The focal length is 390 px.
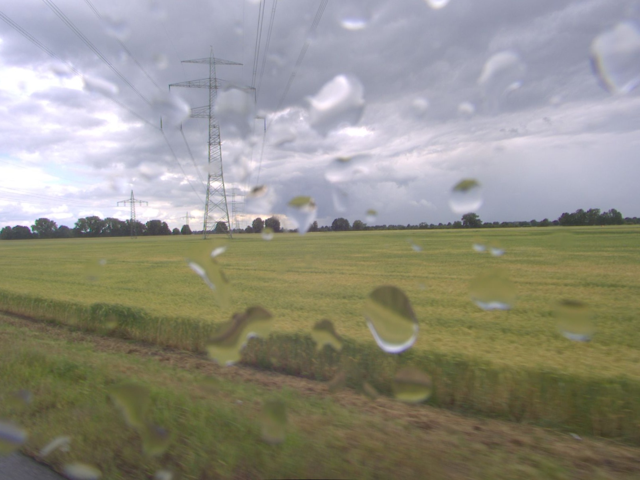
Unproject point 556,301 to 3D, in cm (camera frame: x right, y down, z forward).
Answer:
(668, 168, 1134)

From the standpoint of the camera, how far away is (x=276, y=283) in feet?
52.7

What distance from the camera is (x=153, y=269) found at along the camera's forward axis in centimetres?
2465

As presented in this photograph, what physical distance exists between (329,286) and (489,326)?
24.6ft

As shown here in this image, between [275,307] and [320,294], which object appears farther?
[320,294]

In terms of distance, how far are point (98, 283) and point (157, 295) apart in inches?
195

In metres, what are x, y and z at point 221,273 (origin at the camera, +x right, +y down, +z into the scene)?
(-5.46, 1.78, 21.38)

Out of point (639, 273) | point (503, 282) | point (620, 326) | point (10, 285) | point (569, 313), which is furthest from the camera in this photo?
point (639, 273)

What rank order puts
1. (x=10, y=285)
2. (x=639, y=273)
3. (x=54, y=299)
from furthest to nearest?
1. (x=639, y=273)
2. (x=10, y=285)
3. (x=54, y=299)

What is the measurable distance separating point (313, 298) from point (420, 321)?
14.2 ft

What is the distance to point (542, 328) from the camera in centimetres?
796

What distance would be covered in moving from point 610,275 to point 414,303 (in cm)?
1223

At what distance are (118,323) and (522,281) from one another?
49.3 feet

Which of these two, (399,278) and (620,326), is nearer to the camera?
(620,326)

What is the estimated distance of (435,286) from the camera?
51.4ft

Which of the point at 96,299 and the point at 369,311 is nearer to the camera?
the point at 369,311

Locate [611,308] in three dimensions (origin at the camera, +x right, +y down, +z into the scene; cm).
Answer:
(753, 170, 1040)

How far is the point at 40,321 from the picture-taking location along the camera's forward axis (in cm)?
1081

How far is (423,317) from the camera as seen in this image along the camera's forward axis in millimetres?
9169

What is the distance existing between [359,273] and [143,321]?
517 inches

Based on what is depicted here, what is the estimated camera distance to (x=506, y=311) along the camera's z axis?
1004 centimetres

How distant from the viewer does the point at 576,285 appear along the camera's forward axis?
1532 cm

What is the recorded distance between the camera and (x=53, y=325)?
405 inches
